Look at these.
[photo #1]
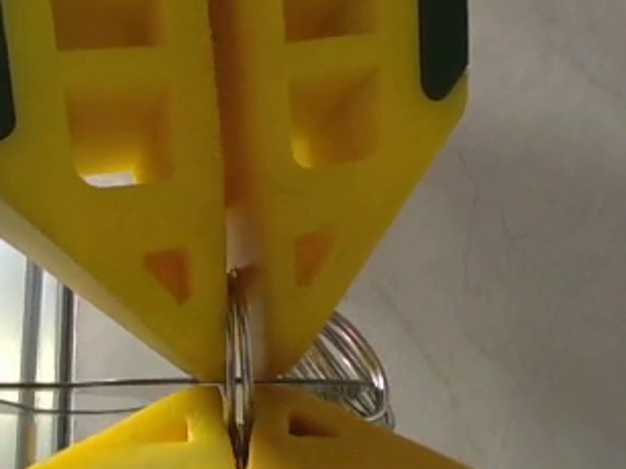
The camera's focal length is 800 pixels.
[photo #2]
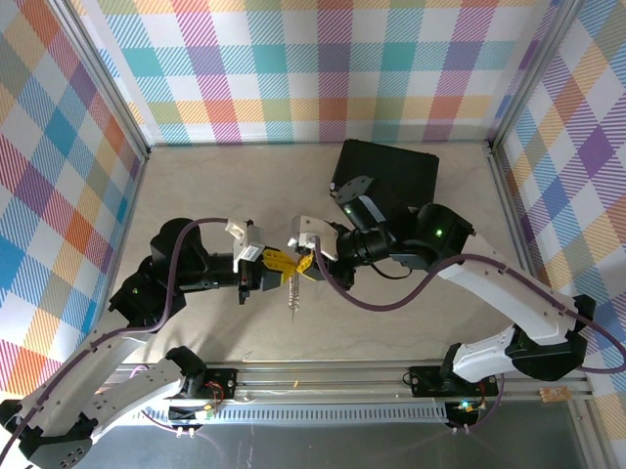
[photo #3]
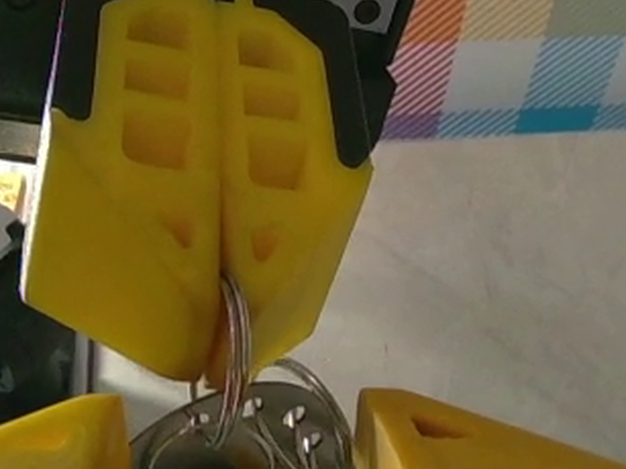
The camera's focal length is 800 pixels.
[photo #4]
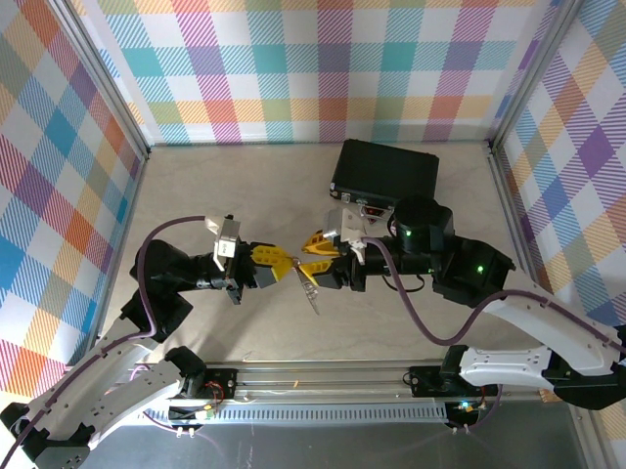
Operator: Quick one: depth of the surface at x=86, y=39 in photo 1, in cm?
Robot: 7.9cm
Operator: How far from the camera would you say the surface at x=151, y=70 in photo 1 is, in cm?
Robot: 7.6cm
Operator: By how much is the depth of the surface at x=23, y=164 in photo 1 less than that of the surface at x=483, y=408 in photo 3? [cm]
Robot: 51.5cm
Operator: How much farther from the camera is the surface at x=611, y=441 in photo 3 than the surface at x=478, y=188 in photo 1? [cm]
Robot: 9.4cm
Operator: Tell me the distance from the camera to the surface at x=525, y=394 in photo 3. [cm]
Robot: 59.9cm
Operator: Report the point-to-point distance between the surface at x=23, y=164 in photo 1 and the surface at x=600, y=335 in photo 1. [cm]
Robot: 43.8cm
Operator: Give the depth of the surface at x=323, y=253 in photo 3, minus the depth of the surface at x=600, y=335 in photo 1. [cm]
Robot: -34.9cm
